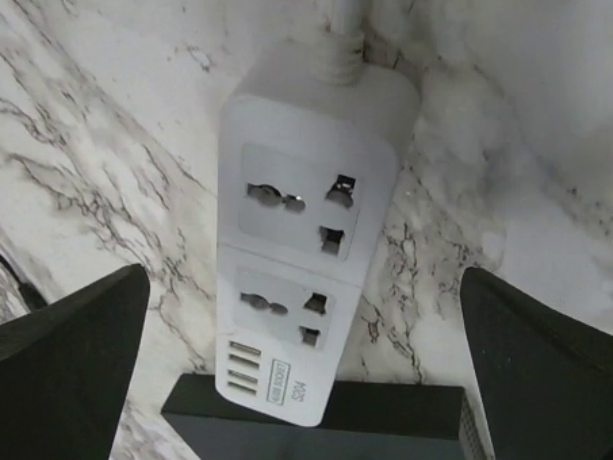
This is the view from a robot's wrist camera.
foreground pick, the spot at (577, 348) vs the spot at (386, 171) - The spot at (577, 348).
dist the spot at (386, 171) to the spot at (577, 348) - 6 cm.
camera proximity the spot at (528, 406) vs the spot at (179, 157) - The spot at (528, 406).
